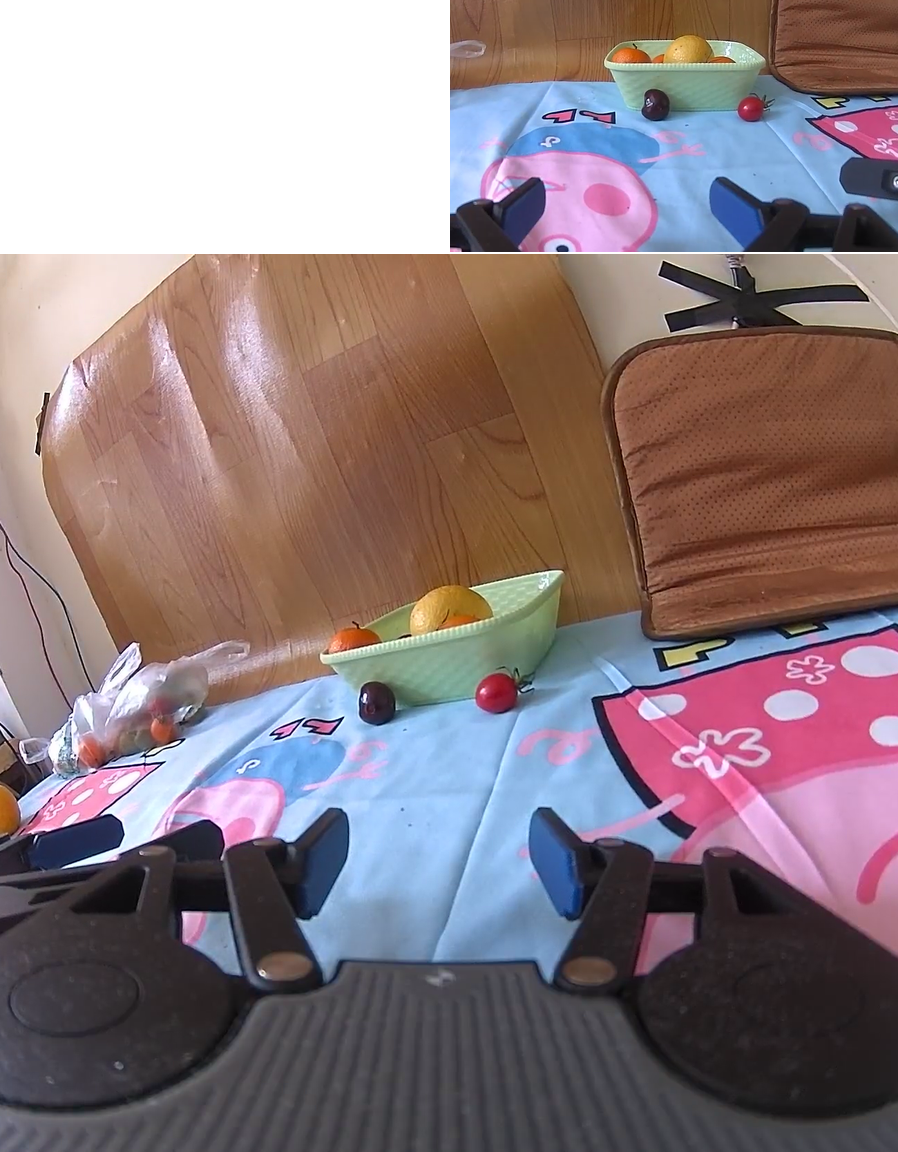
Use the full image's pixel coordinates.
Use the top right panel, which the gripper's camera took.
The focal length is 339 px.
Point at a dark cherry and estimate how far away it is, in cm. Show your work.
Position in the image: (654, 105)
Endpoints: (653, 121), (660, 90)
Size in the image = √((660 − 653)² + (121 − 90)²) = 32 px
Actual size ≈ 3.0 cm
Distance from the camera = focal length × actual size / size in the image = 339 × 3.0 / 32 = 31.8 cm
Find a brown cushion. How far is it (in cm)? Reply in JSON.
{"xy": [851, 20], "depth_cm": 47.0}
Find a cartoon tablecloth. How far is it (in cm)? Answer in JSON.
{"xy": [579, 156], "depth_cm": 26.8}
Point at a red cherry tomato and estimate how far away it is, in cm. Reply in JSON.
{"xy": [751, 108], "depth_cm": 31.1}
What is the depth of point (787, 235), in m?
0.076
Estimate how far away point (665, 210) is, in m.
0.204
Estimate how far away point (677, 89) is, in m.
0.339
